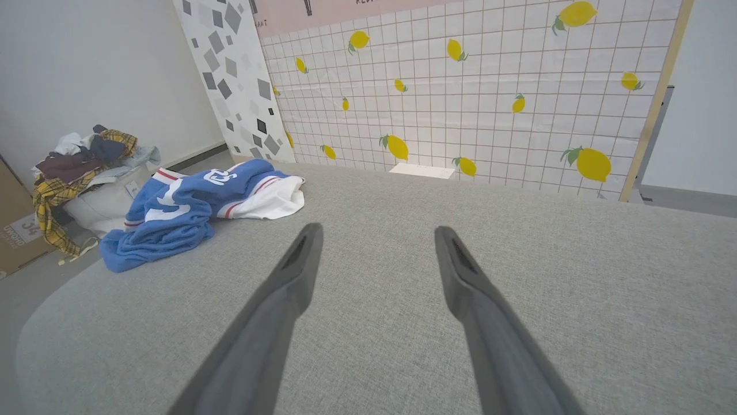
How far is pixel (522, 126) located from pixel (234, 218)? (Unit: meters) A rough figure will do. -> 0.77 m
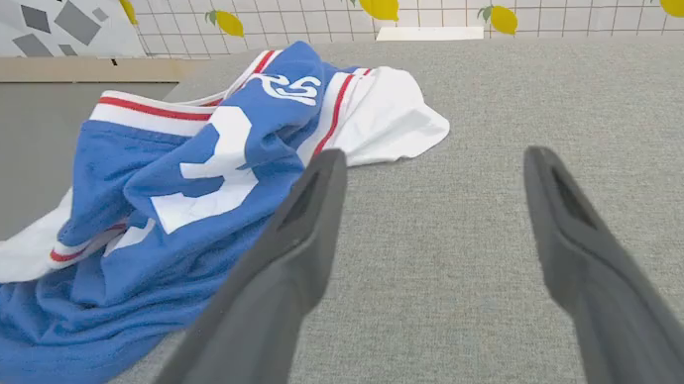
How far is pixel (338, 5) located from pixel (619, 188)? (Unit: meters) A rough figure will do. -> 0.83 m
